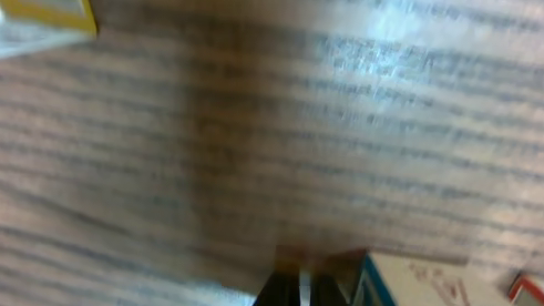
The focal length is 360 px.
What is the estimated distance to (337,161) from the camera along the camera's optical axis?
89 mm

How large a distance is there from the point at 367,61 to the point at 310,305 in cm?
5.6

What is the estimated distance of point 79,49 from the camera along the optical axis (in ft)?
0.273

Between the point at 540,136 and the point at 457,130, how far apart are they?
0.074 ft

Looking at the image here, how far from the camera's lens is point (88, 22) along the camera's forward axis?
7.8cm

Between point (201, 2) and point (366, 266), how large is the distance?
75 mm

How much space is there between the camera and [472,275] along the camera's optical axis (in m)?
0.089

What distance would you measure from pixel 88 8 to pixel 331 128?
2.33 inches

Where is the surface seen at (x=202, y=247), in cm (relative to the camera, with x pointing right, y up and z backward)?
(-1.8, -2.5, -9.4)

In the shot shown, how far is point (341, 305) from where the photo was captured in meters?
0.075

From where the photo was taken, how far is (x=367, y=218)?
0.092m

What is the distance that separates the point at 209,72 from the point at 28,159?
0.048 metres

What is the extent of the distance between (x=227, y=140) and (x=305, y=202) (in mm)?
25

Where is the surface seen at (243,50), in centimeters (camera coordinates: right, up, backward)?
(-0.6, 2.3, -8.3)

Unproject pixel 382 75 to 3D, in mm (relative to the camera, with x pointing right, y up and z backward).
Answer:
(26, 18, -85)

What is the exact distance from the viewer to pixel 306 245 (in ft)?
0.308

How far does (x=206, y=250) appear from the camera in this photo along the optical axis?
0.094 metres

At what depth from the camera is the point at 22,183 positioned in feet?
0.295
